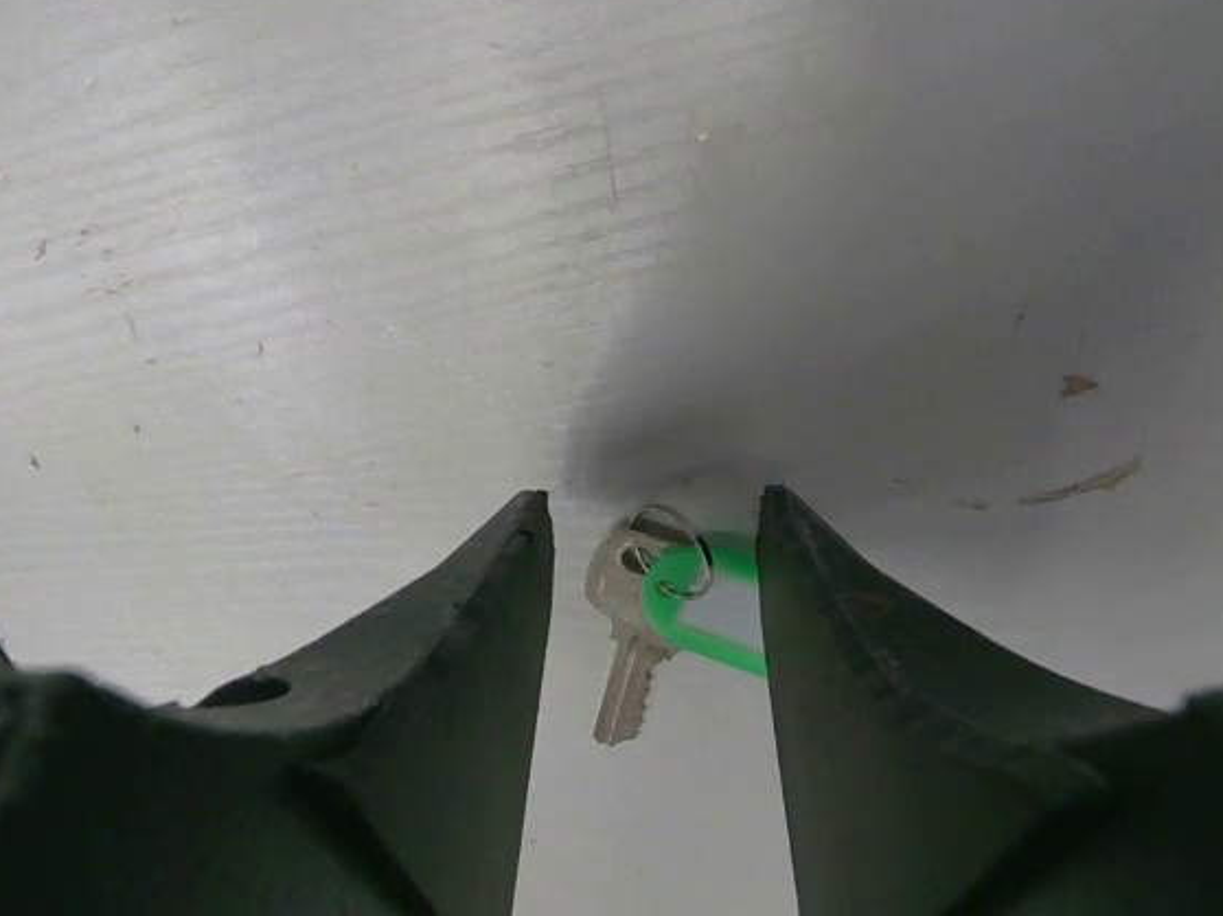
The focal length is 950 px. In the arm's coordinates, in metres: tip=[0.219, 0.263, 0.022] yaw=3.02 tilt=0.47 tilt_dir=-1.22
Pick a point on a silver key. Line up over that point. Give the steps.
Silver key: at (636, 542)
Going straight down, the gripper lands at: (662, 489)
Offset right in the image: about -0.004 m
Offset up in the image: about -0.010 m
Image right, in the arm's axes = (cos(yaw), sin(yaw)) = (cos(3.02), sin(3.02)) = (-0.993, 0.121)
Image up, in the arm's axes = (-sin(yaw), cos(yaw)) = (-0.121, -0.993)
Move = offset right * image right + offset up * image up = -0.004 * (-0.993, 0.121) + (-0.010) * (-0.121, -0.993) = (0.005, 0.009) m
Goal = tip + move = (0.219, 0.263) + (0.005, 0.009) = (0.224, 0.272) m
Distance to move = sqrt(0.005^2 + 0.009^2) = 0.010 m
Lined up to begin with (within 0.02 m)? 0.010 < 0.02, so yes
